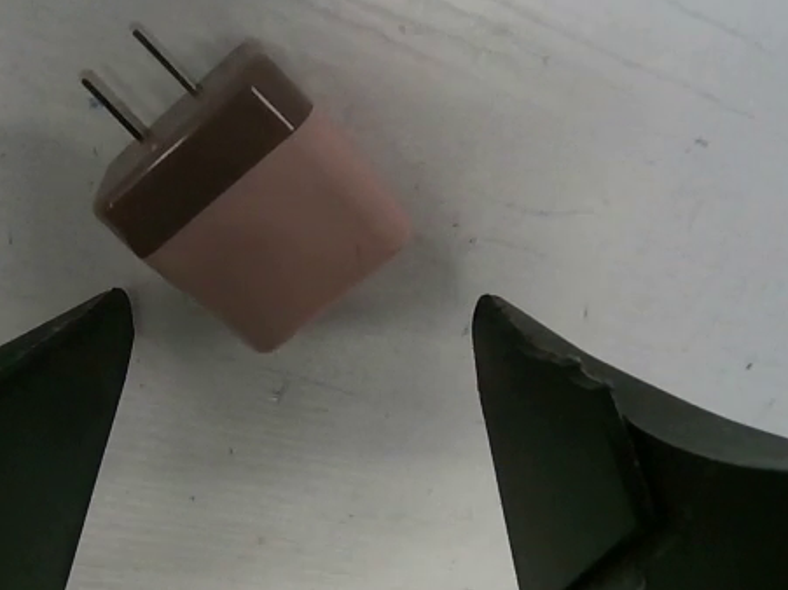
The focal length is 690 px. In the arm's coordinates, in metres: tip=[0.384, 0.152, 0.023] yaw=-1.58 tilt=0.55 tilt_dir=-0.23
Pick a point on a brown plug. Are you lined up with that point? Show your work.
Brown plug: at (250, 215)
Where the gripper would land: (300, 309)
Error right in the picture ≈ -0.010 m
Error up in the picture ≈ 0.029 m
Picture right, in the arm's axes = (cos(yaw), sin(yaw)) = (cos(-1.58), sin(-1.58)) = (-0.009, -1.000)
Picture up, in the arm's axes = (-sin(yaw), cos(yaw)) = (1.000, -0.009)
Move = error right × picture right + error up × picture up = -0.010 × (-0.009, -1.000) + 0.029 × (1.000, -0.009) = (0.029, 0.010) m
Target = tip + move = (0.384, 0.152) + (0.029, 0.010) = (0.413, 0.162) m
Distance to move = √(0.029² + 0.010²) = 0.031 m
Lined up (within 0.02 m)? 0.031 ≥ 0.02, so no
